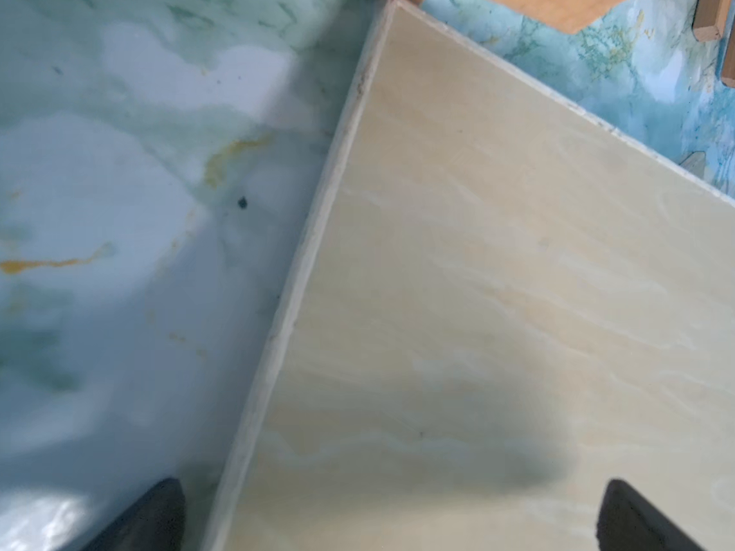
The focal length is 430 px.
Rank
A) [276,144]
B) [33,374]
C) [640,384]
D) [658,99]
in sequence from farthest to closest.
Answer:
[658,99]
[640,384]
[276,144]
[33,374]

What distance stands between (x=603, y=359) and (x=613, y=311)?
15 millimetres

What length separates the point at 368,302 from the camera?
11.2 cm

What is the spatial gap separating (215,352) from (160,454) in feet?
0.072

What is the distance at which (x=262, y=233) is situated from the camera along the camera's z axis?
100mm

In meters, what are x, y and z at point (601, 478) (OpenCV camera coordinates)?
(0.076, 0.061, 0.139)

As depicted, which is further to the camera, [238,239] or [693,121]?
[693,121]

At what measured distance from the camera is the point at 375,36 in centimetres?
10.6

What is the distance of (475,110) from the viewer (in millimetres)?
121

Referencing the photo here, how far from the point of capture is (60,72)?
2.84 inches

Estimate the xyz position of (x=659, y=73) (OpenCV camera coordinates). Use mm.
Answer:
(174, -113, 247)

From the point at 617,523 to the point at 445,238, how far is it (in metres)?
0.070

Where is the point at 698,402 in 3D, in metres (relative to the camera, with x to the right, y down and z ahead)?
(0.118, 0.042, 0.151)

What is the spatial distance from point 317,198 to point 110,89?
0.046 meters

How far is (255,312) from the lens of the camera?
0.334 feet

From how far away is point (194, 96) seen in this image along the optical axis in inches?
3.38

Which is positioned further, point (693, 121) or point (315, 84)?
point (693, 121)

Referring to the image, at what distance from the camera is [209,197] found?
9.1 cm

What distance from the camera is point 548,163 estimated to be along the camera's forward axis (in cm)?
13.5

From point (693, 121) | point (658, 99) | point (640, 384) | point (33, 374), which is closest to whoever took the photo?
point (33, 374)

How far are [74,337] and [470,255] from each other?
0.303ft

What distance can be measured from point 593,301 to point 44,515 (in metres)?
0.147

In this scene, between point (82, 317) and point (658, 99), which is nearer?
point (82, 317)
